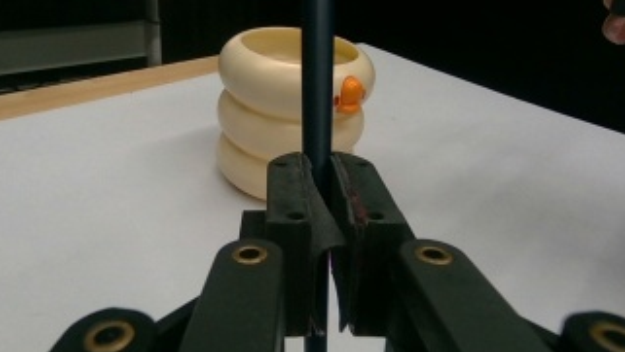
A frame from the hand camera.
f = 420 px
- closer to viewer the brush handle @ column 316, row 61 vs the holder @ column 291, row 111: the brush handle
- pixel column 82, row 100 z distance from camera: 417 millimetres
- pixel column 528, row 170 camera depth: 396 millimetres
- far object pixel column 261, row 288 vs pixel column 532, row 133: pixel column 532, row 133
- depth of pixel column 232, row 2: 2307 millimetres
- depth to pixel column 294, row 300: 78 millimetres
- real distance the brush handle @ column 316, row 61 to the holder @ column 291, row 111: 161 millimetres
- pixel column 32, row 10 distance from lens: 1350 millimetres
